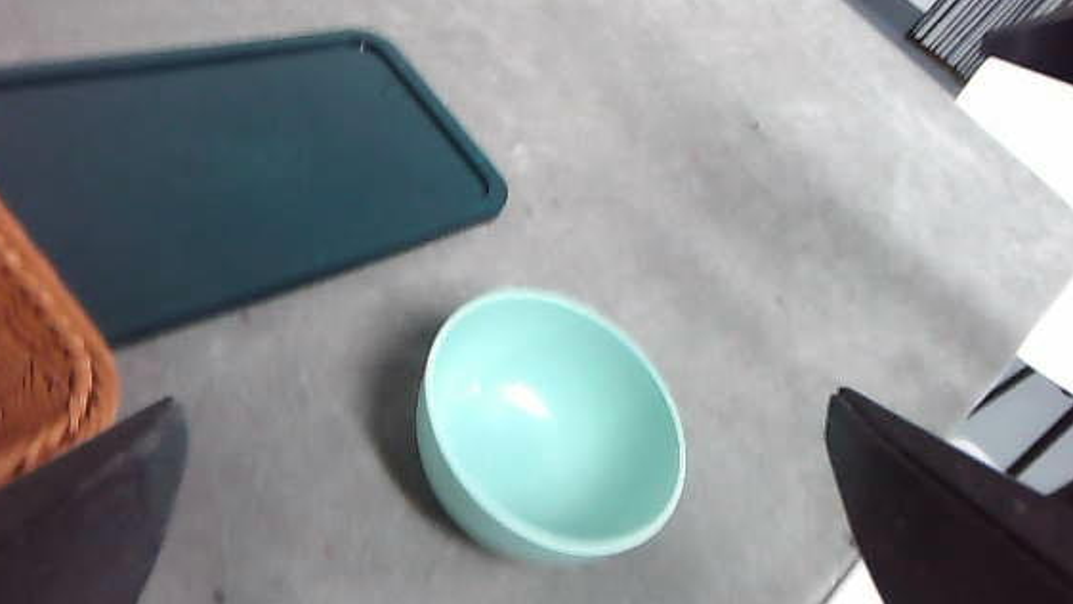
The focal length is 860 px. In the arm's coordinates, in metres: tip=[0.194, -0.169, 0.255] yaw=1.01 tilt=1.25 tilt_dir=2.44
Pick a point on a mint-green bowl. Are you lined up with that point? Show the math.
Mint-green bowl: at (552, 423)
Going straight down, the gripper lands: below the picture
Offset right in the picture ≈ 0.107 m
Offset up in the picture ≈ 0.174 m
Picture right, in the arm's axes = (cos(yaw), sin(yaw)) = (cos(1.01), sin(1.01)) = (0.532, 0.847)
Picture up, in the arm's axes = (-sin(yaw), cos(yaw)) = (-0.847, 0.532)
Move = offset right × picture right + offset up × picture up = 0.107 × (0.532, 0.847) + 0.174 × (-0.847, 0.532) = (-0.090, 0.183) m
Goal = tip + move = (0.194, -0.169) + (-0.090, 0.183) = (0.104, 0.014) m
Length of the move = √((-0.090)² + 0.183²) = 0.204 m
Lined up (within 0.02 m)? 0.204 ≥ 0.02, so no
